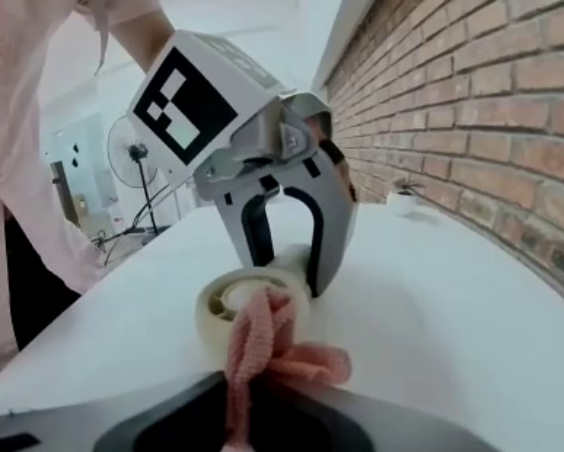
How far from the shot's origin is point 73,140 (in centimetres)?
213.5

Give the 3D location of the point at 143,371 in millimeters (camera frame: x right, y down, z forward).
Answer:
(-91, 97, 108)

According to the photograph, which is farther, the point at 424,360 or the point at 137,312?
the point at 137,312

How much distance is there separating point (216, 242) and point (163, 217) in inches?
103.07

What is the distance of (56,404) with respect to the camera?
0.215ft

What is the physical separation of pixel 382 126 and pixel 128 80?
2760 millimetres

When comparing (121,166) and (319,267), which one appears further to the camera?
(121,166)

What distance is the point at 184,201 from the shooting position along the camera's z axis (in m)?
2.318

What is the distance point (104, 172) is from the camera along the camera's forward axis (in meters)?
2.302

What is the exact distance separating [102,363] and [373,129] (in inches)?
42.75

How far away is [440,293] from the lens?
20.0cm

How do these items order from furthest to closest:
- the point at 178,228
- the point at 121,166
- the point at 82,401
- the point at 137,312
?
the point at 121,166, the point at 178,228, the point at 137,312, the point at 82,401

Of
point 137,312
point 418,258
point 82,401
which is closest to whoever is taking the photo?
point 82,401

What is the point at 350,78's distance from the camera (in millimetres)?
1155

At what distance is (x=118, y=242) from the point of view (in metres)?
2.362

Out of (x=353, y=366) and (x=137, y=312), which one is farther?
(x=137, y=312)

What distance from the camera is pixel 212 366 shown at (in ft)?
0.393

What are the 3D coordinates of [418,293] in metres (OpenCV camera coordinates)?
(0.138, 0.062, 0.201)

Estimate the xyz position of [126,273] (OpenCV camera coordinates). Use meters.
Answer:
(-0.200, 0.057, 0.234)

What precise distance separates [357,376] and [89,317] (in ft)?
0.788

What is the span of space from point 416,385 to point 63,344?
0.897 ft

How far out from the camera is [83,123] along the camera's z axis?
209.2 cm

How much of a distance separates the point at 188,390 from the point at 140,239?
9.536 feet
